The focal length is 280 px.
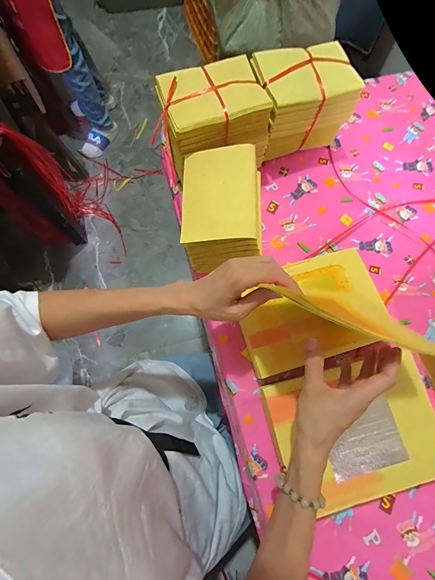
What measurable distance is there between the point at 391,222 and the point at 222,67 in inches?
15.91

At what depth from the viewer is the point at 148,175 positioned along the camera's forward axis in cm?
140.0

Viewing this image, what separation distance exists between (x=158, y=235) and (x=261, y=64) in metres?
0.947

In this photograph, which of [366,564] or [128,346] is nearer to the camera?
[366,564]

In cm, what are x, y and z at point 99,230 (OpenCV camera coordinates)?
(-56.5, -28.7, 134.0)

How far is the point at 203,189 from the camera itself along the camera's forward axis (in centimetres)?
43.2

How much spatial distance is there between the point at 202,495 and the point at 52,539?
0.351 meters

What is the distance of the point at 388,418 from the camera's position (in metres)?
0.388

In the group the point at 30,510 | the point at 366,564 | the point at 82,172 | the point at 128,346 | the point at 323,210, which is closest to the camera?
the point at 30,510

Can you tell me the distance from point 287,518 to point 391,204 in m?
0.546

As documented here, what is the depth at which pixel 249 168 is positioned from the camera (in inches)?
16.67

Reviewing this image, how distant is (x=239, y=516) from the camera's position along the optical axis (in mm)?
521

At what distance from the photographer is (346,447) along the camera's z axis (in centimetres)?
37.6

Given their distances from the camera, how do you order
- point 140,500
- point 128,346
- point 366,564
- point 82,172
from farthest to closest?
point 82,172, point 128,346, point 366,564, point 140,500

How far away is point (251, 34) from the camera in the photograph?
1.950 feet

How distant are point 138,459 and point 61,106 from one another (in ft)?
5.716

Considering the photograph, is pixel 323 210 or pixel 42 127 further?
pixel 42 127

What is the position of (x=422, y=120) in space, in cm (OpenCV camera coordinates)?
(44.4, -36.7, 60.6)

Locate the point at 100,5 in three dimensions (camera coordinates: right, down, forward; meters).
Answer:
(-0.657, -1.603, 1.578)

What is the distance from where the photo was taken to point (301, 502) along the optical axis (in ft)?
0.934

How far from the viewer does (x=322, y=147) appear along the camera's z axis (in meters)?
0.578

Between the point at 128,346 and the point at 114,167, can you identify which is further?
the point at 114,167

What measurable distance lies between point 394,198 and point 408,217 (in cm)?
4.5
